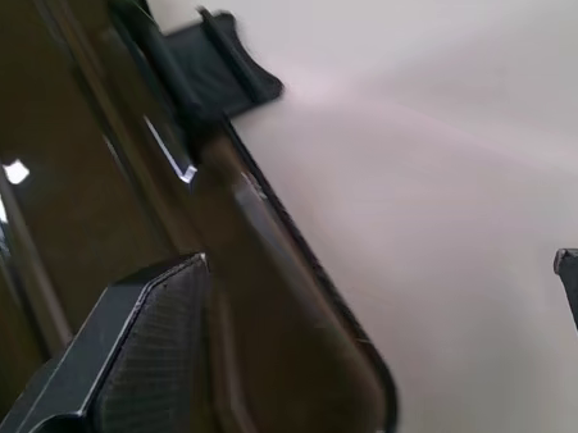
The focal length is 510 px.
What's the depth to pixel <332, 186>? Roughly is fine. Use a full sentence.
Along the camera's viewing axis, pixel <332, 186> is 129mm out.
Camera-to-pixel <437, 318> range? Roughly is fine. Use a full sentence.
Pixel <437, 318> has a depth from the camera of 107mm.
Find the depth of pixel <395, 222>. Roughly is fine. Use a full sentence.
Seen from the camera, pixel <395, 222> lies at a depth of 122mm.
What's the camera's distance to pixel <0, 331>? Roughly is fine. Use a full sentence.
Seen from the camera, pixel <0, 331> lies at a depth of 112mm.
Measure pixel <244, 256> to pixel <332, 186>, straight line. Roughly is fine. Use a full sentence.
Pixel <244, 256> and pixel <332, 186> are 30mm apart.
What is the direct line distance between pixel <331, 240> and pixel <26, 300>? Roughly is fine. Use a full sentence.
In the real scene, pixel <331, 240> and pixel <26, 300> are separated by 71mm, point to point.
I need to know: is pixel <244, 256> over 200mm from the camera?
no
